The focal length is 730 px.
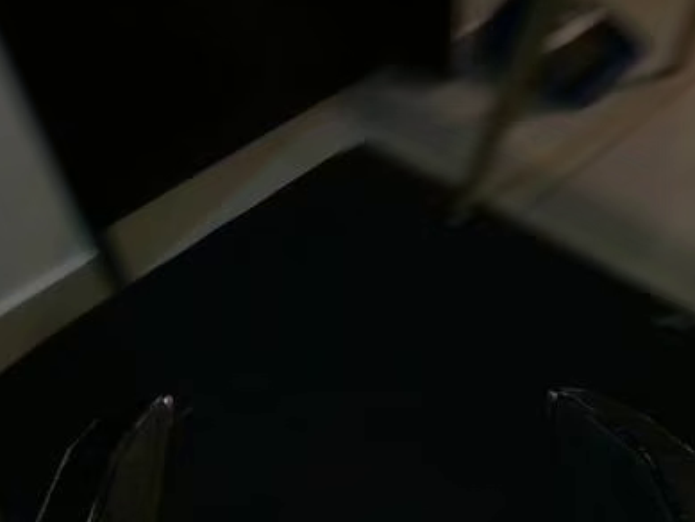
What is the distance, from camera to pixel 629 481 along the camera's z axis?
0.262 ft

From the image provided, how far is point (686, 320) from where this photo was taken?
1.02 meters

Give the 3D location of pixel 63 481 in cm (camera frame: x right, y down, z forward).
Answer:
(-3.4, 2.6, 8.4)

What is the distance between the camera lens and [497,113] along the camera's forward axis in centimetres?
105.5

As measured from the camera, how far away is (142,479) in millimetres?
89

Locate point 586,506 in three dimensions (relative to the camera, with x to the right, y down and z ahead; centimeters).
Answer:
(2.9, 3.0, 8.9)

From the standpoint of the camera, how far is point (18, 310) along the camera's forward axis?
103.4 cm

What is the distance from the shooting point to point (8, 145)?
917mm

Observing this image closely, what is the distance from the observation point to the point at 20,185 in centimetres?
95.3

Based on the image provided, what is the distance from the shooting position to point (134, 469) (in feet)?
0.29

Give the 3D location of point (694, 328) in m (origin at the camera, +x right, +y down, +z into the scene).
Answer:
(0.470, 0.092, 1.008)

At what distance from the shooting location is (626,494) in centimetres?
8.0
